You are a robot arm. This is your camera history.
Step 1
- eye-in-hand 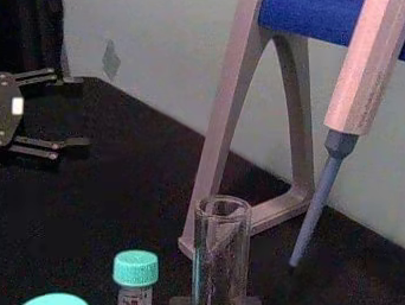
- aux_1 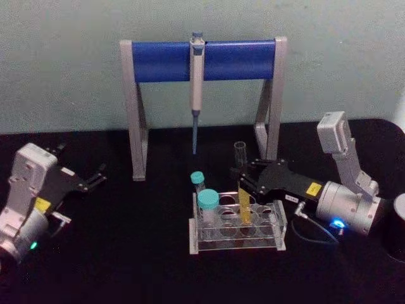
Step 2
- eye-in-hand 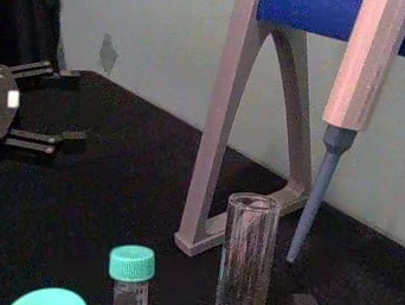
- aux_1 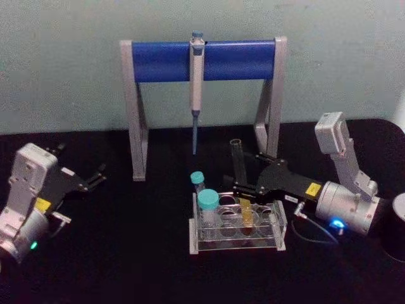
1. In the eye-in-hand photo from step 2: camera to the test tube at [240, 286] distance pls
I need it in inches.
I'd say 6 inches.
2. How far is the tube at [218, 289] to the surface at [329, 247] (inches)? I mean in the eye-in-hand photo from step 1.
They're about 13 inches apart.
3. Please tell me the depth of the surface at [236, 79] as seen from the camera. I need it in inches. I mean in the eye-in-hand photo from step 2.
14 inches, roughly.
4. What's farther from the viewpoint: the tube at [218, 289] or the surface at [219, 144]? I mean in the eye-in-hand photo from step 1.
Farther: the surface at [219, 144]
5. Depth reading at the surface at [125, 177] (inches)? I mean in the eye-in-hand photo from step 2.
The surface at [125, 177] sits about 21 inches away.
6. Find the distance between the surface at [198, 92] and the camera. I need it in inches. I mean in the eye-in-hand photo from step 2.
Around 25 inches.
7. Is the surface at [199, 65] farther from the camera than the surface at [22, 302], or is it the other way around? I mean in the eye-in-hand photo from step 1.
The surface at [199, 65] is the farther one.
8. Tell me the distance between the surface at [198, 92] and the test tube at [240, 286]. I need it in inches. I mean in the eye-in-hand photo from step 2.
20 inches or so.
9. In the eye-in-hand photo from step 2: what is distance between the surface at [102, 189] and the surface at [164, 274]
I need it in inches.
Looks like 6 inches.
